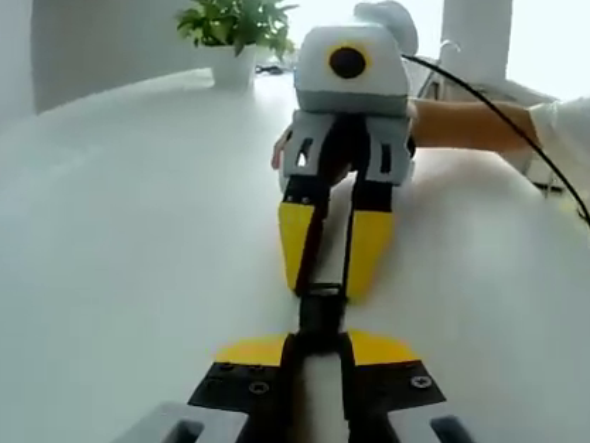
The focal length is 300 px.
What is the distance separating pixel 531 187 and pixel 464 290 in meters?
0.26

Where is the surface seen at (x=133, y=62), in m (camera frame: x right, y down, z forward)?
(-1.454, -1.353, 2.098)

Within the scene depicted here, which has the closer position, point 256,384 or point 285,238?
point 256,384

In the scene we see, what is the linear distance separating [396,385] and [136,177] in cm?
29.3

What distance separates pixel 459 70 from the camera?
6.060ft

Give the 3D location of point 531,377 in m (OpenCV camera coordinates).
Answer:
(0.117, 0.084, 0.101)

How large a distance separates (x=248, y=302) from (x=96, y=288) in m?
0.09

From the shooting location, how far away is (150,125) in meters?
0.45

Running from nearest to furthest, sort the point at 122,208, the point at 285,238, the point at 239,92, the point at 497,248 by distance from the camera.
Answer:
the point at 285,238 < the point at 497,248 < the point at 122,208 < the point at 239,92

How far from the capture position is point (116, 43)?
1997 mm

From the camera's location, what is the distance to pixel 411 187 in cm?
28.0

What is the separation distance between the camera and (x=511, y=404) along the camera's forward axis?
9.2 cm

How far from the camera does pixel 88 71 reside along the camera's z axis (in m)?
2.14

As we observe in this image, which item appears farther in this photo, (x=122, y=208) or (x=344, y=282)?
(x=122, y=208)

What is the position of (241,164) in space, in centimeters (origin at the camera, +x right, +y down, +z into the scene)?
(-5.7, -5.9, 31.1)

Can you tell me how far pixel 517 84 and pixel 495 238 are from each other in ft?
8.26

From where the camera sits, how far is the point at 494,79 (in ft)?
5.98

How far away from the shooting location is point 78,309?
133mm

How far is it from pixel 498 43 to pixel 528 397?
261.5 cm

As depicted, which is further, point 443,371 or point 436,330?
point 436,330

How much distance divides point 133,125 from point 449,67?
226.3 centimetres

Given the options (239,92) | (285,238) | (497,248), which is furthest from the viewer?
(239,92)

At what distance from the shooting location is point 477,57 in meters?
1.76
